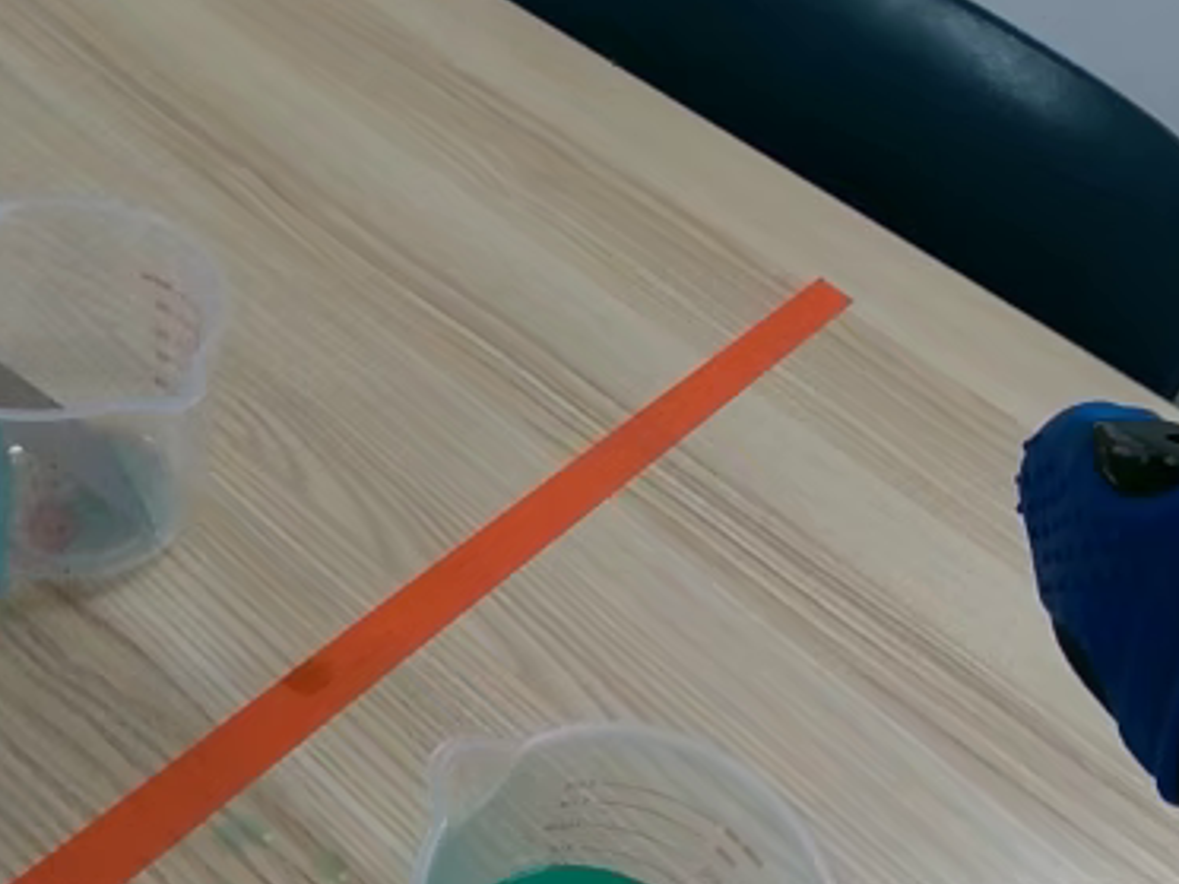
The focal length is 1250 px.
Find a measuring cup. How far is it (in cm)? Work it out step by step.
Pixel: (87, 296)
Opposite edges: (2, 201), (174, 533)
Size in pixels = sqrt((174 - 2)^2 + (533 - 201)^2) = 374 px
True size: about 11.0 cm
Distance from the camera = focal length * true size / size in pixels = 1250 * 11.0 / 374 = 36.8 cm
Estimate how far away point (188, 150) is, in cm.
54.3
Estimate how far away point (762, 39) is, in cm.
67.3
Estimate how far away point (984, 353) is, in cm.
56.4
